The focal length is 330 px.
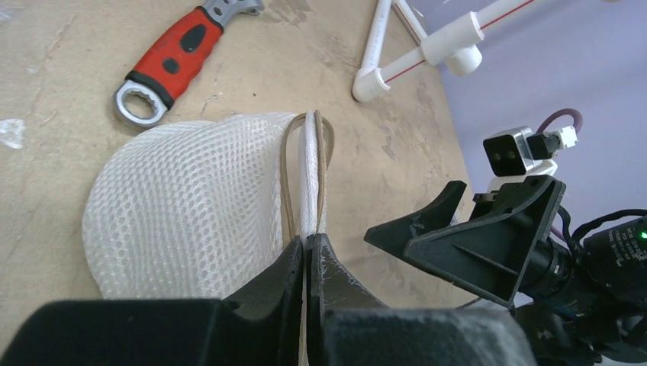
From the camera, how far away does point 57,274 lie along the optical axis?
0.565ft

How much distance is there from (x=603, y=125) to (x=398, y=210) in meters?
0.48

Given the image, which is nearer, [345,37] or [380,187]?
[380,187]

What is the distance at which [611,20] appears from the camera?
0.63 m

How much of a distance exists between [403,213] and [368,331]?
1.494 ft

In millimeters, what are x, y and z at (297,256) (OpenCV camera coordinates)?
(-11, 26, 119)

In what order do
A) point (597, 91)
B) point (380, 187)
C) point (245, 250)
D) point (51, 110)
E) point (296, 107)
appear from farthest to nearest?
point (597, 91) → point (380, 187) → point (296, 107) → point (51, 110) → point (245, 250)

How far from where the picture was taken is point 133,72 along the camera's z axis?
0.22m

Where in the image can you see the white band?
[310, 168]

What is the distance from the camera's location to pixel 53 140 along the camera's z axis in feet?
0.62

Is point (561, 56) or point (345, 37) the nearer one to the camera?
point (345, 37)

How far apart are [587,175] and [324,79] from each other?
0.57m

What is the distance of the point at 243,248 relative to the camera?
0.17 metres

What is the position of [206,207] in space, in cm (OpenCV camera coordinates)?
(-6.6, 1.2, 17.8)

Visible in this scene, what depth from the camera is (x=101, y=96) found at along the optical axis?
214mm

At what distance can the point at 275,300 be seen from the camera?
80 mm

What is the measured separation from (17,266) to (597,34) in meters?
0.91

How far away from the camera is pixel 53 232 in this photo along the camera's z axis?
0.18 metres
